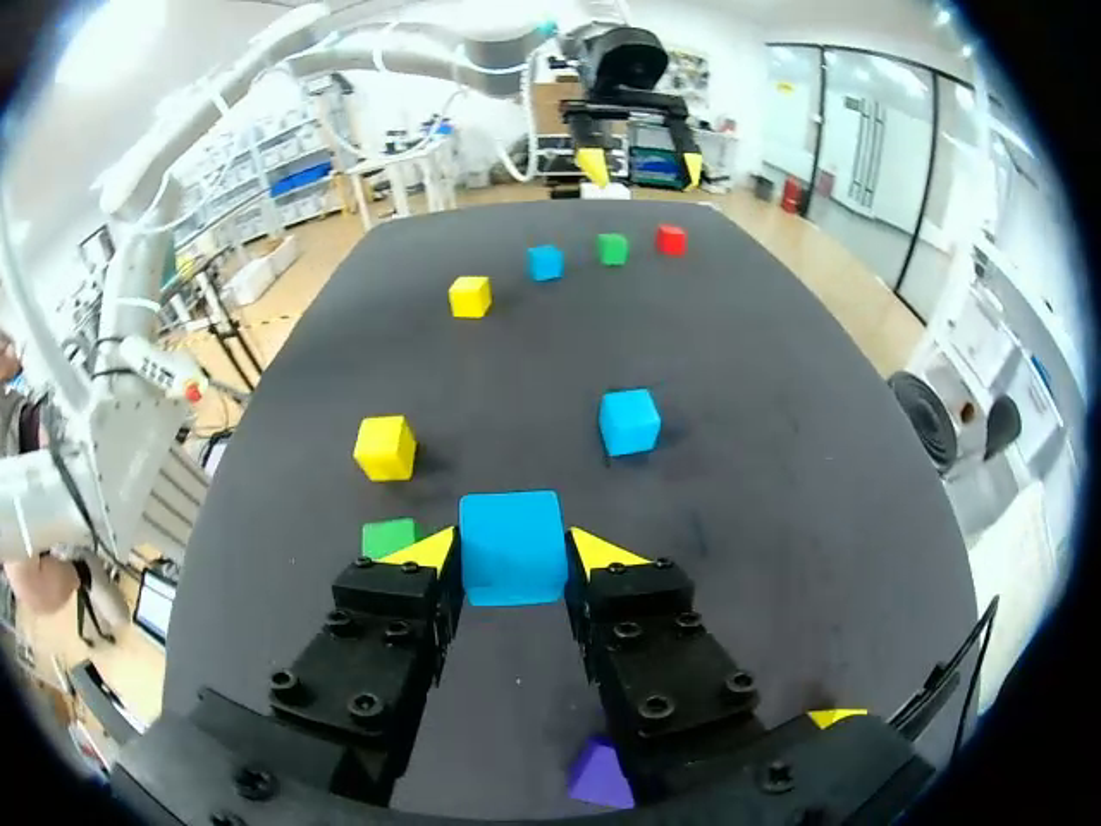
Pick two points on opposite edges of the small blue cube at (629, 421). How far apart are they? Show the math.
Actual size ≈ 4.0 cm
Endpoints: (625, 391), (634, 453)
Size in the image = √((634 - 625)² + (453 - 391)²) = 63 px
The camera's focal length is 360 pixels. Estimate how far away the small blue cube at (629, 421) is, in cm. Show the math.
Distance from the camera = focal length · actual size / size in the image = 360 · 4.0 / 63 = 22.9 cm
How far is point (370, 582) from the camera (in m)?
0.065
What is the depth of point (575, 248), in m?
0.447
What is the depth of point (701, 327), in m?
0.320
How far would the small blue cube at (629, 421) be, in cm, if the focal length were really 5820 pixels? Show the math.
Distance from the camera = focal length · actual size / size in the image = 5820 · 4.0 / 63 = 369.5 cm
